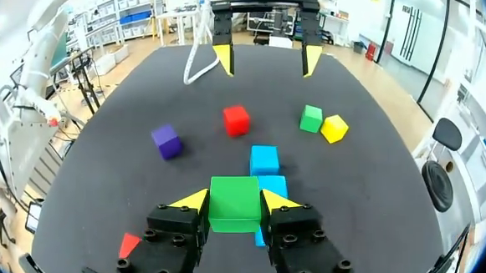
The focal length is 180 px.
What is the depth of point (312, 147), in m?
0.25
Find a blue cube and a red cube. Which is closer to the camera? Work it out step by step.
Blue cube: at (264, 159), depth ≈ 19.7 cm
Red cube: at (237, 118), depth ≈ 24.6 cm
Depths: 19.7 < 24.6
Closer: blue cube
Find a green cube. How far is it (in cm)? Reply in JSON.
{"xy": [313, 114], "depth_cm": 26.3}
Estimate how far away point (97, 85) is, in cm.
179.5
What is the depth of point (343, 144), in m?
0.26
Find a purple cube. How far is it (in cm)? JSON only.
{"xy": [166, 138], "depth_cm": 21.2}
